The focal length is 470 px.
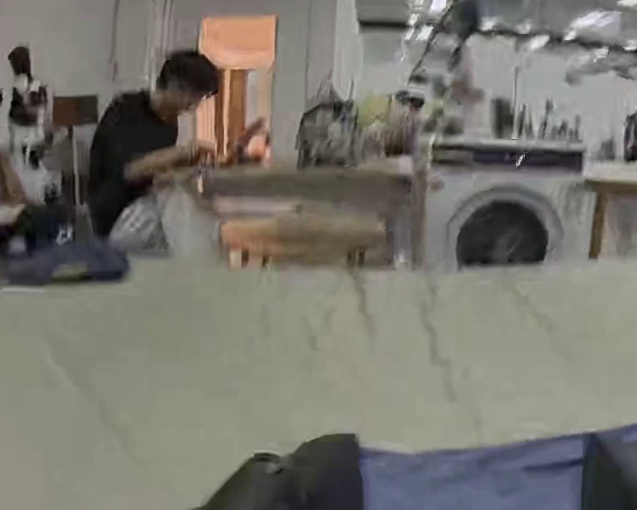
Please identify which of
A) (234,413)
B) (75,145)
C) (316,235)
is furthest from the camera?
(75,145)

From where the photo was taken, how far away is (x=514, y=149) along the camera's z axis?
149.6cm

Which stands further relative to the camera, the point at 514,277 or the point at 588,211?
the point at 588,211

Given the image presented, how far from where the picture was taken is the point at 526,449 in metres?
0.449

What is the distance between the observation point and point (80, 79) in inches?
210.12

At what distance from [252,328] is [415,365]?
11.34 inches

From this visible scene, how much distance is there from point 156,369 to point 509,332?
21.97 inches

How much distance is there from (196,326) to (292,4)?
6.316 metres

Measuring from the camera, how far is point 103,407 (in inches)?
22.15

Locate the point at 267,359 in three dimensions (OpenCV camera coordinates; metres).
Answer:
(-0.080, 0.153, 0.698)

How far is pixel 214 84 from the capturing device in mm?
1794

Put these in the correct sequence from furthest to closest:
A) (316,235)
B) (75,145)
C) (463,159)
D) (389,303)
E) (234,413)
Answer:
(75,145) > (316,235) > (463,159) > (389,303) > (234,413)

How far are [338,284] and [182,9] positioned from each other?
6.653m

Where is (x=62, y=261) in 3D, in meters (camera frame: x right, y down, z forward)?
(-0.611, 0.022, 1.033)

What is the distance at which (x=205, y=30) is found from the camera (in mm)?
6288

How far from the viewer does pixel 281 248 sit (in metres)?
1.826

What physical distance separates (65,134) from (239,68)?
261.6 cm

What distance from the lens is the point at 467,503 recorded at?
0.393 metres

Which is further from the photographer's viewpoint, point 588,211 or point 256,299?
point 588,211

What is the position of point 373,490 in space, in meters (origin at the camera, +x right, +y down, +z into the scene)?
(0.041, 0.230, 0.424)

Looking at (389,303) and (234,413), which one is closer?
(234,413)

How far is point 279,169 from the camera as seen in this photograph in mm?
1770

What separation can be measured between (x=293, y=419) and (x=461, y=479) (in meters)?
0.211
